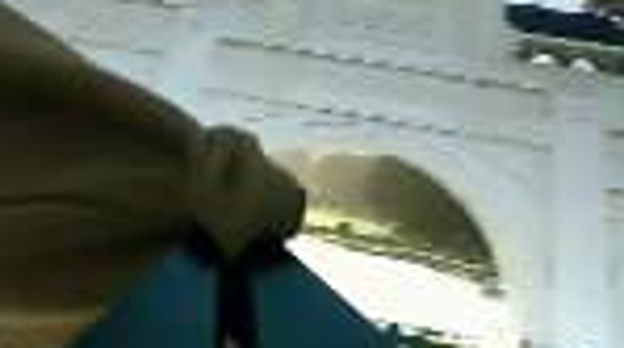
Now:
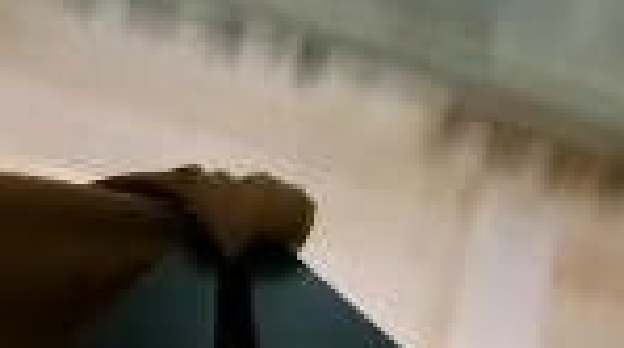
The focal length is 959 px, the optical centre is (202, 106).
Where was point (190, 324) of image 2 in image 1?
on the gripper
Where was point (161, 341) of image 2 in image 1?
on the gripper
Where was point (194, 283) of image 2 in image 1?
on the gripper
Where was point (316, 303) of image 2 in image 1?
on the gripper
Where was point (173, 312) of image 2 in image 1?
on the gripper
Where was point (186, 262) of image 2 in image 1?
on the gripper
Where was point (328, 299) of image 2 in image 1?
on the gripper
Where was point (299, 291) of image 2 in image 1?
on the gripper
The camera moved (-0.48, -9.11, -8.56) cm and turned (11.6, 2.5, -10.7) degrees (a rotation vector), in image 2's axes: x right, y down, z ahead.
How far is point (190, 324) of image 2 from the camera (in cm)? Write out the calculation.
Match in image 1: it moves with the camera, so can't triangulate
Estimated depth ≈ 12.0 cm
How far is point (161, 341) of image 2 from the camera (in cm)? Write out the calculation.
Match in image 1: it moves with the camera, so can't triangulate
Estimated depth ≈ 11.5 cm
